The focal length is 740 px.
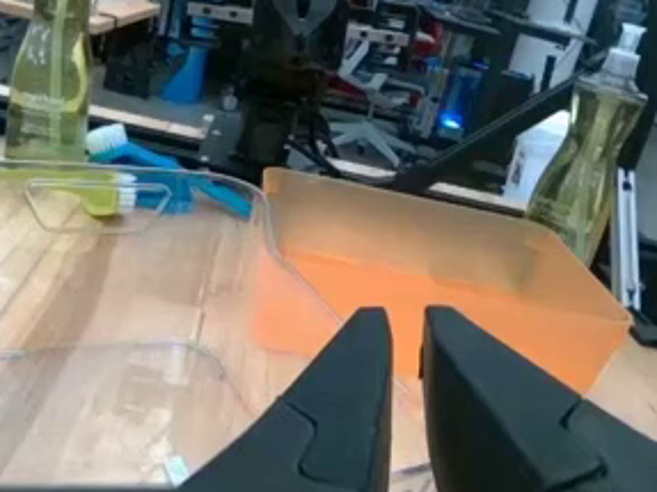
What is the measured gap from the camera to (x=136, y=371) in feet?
1.381

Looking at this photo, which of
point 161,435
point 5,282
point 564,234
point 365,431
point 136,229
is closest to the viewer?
point 365,431

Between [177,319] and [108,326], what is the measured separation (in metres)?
0.045

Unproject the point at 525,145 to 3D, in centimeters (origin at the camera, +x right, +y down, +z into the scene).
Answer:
(20.7, -10.6, 77.3)

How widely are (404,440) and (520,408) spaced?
365 mm

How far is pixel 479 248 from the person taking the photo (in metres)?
0.663

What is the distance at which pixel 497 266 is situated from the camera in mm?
668

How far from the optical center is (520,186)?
78.3cm

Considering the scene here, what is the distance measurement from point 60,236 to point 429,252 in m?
0.308

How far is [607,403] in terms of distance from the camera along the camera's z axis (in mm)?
519

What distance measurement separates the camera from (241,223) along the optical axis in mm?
656

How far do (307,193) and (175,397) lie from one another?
0.838ft

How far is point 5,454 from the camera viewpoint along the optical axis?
34.1 centimetres

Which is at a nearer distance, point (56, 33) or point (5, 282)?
point (5, 282)

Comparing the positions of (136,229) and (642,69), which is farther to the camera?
(642,69)

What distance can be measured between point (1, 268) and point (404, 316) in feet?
0.871

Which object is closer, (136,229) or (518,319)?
(518,319)

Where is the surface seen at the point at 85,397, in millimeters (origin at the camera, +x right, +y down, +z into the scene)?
(-127, 79, 392)

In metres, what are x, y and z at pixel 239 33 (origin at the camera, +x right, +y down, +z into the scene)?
(-0.069, -0.165, 0.569)

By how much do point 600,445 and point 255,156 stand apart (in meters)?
0.695

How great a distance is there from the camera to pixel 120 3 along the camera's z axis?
7.244 ft

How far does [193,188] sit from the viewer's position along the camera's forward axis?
668 millimetres

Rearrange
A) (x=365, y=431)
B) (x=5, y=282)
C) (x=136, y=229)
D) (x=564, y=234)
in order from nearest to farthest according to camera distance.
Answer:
(x=365, y=431), (x=5, y=282), (x=136, y=229), (x=564, y=234)
